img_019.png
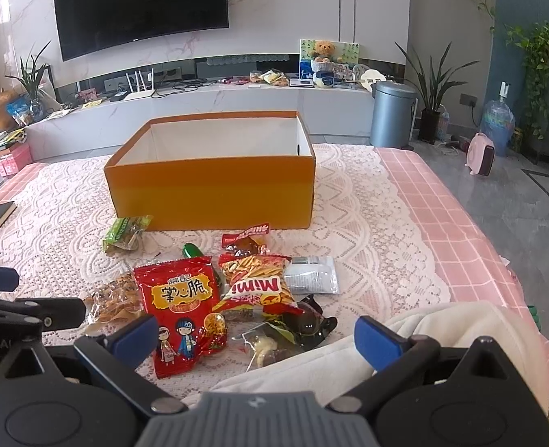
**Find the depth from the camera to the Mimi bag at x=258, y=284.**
approx. 27.5 centimeters

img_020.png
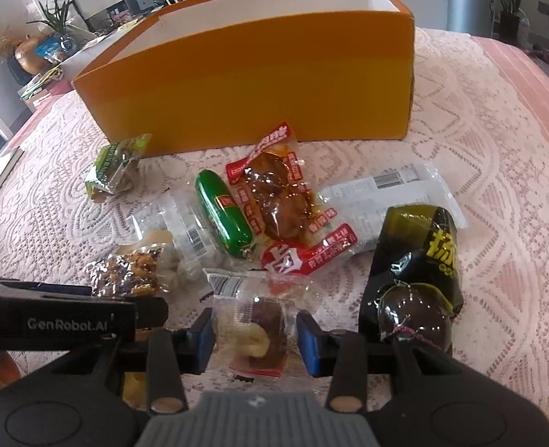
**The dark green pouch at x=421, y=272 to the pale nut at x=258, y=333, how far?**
approx. 8.7 centimeters

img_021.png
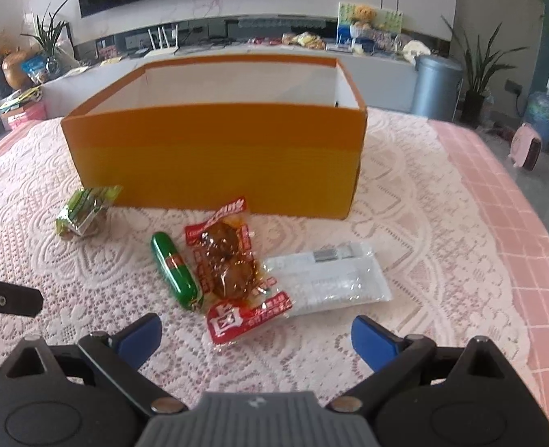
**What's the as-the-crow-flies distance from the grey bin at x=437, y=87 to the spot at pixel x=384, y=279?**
approx. 146.5 centimeters

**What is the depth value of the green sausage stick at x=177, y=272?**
approx. 22.2 centimeters

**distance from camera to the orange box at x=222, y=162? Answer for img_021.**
approx. 26.3 centimeters

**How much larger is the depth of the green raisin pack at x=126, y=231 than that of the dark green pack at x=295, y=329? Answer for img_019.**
approx. 10.8 centimeters

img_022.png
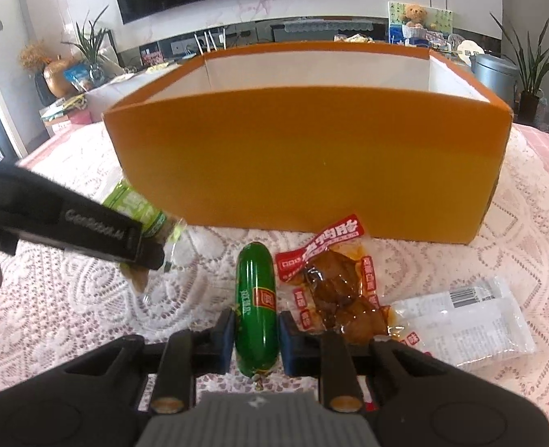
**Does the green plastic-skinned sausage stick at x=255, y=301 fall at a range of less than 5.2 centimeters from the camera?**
no

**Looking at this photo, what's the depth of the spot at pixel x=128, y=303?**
approx. 20.2 centimeters

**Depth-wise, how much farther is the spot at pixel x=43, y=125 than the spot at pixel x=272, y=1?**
approx. 61.0 centimeters

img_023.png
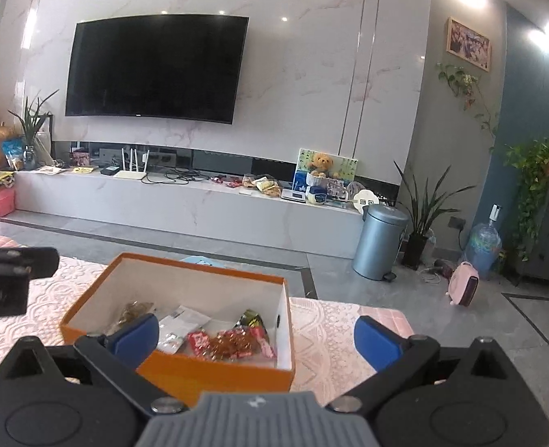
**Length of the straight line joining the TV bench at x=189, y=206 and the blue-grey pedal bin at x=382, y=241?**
approx. 111.2 centimeters

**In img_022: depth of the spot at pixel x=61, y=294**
approx. 21.3 centimeters

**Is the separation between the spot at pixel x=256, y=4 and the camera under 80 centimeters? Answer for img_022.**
no

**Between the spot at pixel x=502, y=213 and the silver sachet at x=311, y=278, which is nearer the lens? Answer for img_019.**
the silver sachet at x=311, y=278

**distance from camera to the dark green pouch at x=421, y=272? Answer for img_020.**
approx. 14.2 centimeters

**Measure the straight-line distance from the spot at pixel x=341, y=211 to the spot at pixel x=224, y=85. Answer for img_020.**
approx. 13.1 centimeters

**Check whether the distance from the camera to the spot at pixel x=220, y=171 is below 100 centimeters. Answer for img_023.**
no

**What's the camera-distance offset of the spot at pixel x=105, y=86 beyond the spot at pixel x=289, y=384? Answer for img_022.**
approx. 151.7 centimeters

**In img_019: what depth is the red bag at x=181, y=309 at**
approx. 28.8 centimeters

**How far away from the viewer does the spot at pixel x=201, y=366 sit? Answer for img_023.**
approx. 29.5 centimeters

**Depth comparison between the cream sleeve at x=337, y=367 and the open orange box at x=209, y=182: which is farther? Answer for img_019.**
the open orange box

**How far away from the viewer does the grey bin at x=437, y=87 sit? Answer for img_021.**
approx. 126.4 centimeters

